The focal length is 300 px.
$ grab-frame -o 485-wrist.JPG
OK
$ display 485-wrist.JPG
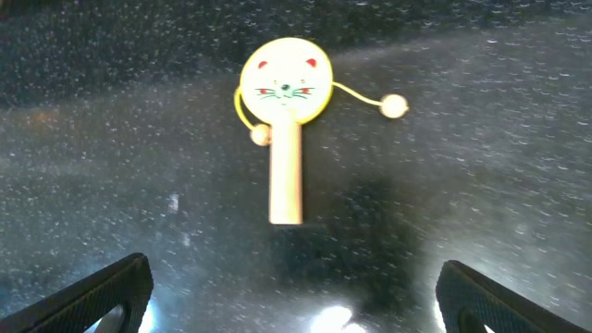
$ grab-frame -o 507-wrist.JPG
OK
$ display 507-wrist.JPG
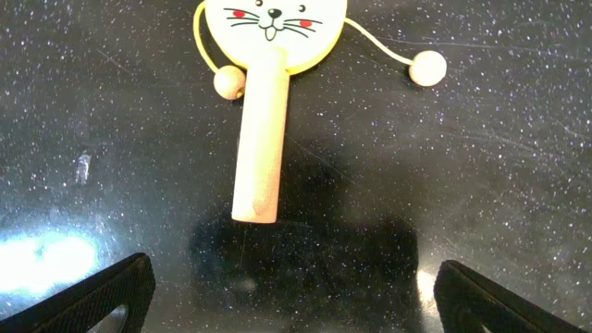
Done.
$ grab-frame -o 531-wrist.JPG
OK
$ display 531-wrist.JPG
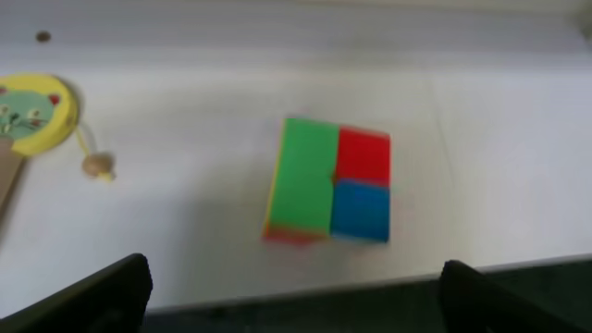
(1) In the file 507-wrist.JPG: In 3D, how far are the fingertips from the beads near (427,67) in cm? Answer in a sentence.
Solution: I estimate 8.0 centimeters.
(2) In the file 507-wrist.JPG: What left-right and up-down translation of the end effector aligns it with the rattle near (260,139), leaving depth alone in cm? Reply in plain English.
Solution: Needs 1.2 centimeters to the left and 3.6 centimeters up to point at the rattle near (260,139).
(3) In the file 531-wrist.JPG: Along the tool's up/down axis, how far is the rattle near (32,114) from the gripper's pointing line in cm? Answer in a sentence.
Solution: Moving 2.4 centimeters up aligns it.
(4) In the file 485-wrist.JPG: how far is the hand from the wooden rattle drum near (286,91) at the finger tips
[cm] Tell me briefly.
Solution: Looks like 9.5 centimeters.
